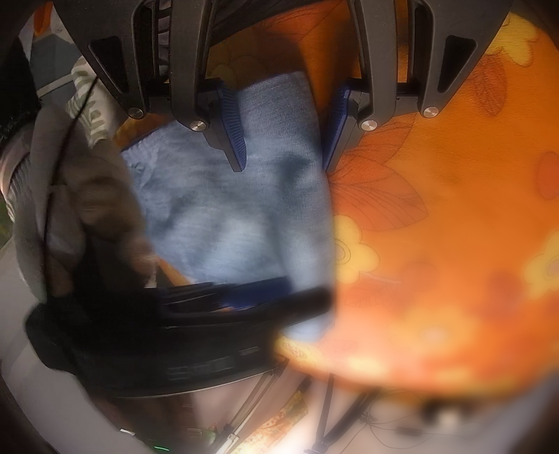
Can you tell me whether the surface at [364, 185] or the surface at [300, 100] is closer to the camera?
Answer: The surface at [300, 100].
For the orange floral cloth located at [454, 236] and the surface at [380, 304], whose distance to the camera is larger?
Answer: The surface at [380, 304].
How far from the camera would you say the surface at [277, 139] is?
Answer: 11.3 cm.
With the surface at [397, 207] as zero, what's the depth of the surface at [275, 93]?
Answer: -2.3 cm.
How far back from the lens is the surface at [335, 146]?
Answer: 9.4 cm.
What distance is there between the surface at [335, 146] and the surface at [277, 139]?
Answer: 3.5 cm.
